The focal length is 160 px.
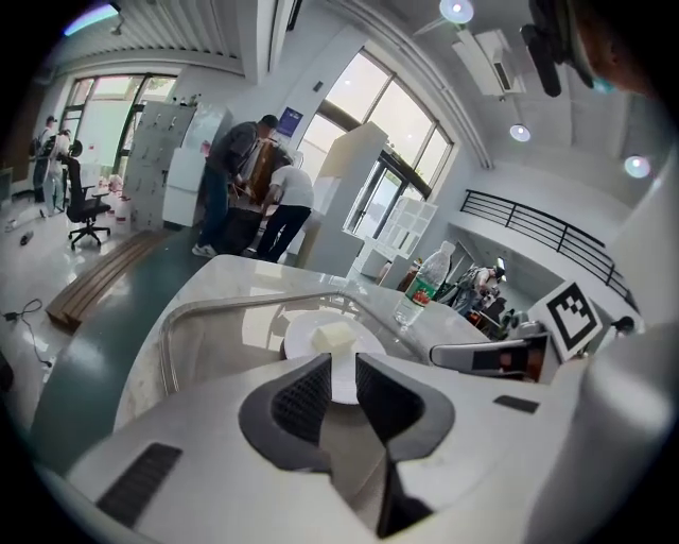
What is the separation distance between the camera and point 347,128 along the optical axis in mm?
2457

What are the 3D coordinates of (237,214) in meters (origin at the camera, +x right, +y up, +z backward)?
(-1.062, 0.594, -1.420)

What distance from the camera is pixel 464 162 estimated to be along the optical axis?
337.8cm

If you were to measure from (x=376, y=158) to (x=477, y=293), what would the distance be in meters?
2.210

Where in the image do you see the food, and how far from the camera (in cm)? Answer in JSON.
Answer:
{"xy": [333, 338], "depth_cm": 19.8}

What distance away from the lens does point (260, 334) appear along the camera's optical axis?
0.610 ft

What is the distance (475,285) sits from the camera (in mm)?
1864

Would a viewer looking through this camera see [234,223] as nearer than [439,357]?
No

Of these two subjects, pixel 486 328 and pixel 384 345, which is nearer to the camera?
pixel 384 345

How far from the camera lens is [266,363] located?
6.09 inches

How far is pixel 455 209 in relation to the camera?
4.042 meters

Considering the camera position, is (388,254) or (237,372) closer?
(237,372)

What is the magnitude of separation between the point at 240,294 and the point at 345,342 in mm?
175

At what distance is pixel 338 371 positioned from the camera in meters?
0.187

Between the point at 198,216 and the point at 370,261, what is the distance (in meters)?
2.976

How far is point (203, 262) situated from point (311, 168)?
8.336 feet

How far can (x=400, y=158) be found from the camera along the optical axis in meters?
3.040

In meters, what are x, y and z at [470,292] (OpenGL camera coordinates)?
(1.861, -0.298, -1.921)
